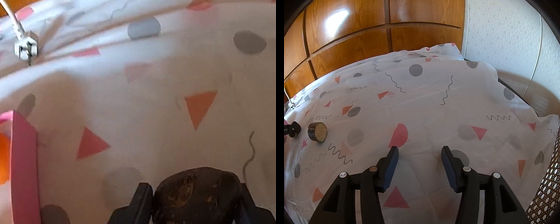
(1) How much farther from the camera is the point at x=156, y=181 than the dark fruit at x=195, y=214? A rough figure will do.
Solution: 0.04 m.
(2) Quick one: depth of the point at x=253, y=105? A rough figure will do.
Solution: 0.15 m.
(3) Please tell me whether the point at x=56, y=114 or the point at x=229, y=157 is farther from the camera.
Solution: The point at x=56, y=114.
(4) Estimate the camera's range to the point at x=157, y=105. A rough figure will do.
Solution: 0.17 m.
